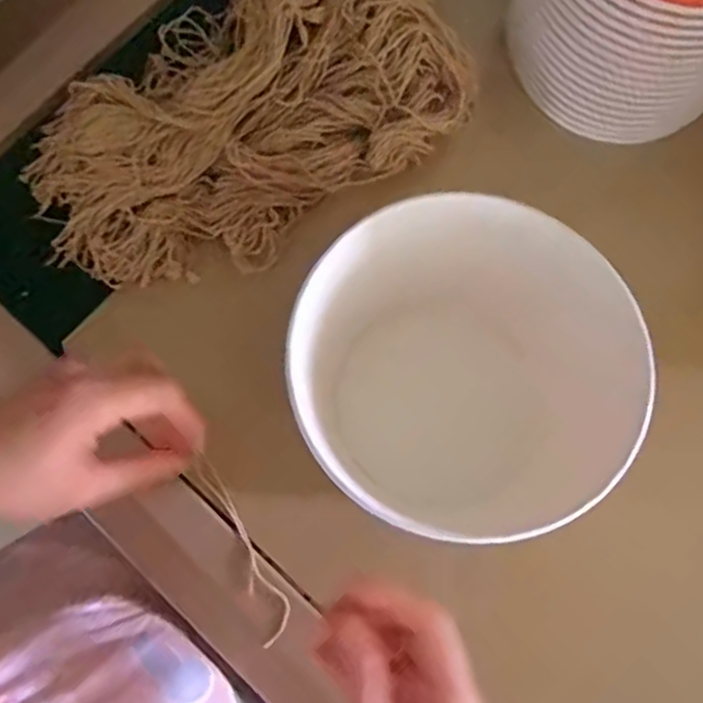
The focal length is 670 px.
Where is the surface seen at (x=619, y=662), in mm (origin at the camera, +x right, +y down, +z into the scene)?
(211, 244, 528)

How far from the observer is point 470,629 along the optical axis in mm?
579

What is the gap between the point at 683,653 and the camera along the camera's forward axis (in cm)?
50.9

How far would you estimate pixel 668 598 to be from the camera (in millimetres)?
532

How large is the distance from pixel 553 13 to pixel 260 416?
1.077 feet

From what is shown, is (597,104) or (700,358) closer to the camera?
(597,104)

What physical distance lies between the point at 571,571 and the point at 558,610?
34 mm

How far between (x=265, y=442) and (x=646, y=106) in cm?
35.4

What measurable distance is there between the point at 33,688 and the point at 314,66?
389mm

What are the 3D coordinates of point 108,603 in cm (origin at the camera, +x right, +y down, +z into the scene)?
(-14.8, 15.3, 40.9)

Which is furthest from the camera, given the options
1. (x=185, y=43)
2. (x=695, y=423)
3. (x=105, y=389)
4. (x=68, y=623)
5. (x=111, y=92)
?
(x=695, y=423)

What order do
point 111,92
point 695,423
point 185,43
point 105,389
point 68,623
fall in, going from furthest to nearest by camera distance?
point 695,423
point 185,43
point 111,92
point 68,623
point 105,389

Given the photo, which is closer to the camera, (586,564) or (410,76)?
(410,76)

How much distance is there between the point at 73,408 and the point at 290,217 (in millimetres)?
209

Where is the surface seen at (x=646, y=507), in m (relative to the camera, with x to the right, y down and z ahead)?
(0.245, 0.129, 0.558)

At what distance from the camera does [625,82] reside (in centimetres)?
44.2

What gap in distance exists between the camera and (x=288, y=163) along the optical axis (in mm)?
437

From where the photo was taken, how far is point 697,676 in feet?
1.63

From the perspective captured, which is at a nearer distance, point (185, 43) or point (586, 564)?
point (185, 43)

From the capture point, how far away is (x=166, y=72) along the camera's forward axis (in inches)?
18.76

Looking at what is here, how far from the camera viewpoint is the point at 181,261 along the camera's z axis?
1.484 ft

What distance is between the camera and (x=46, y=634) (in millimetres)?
356

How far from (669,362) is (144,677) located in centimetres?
47.8
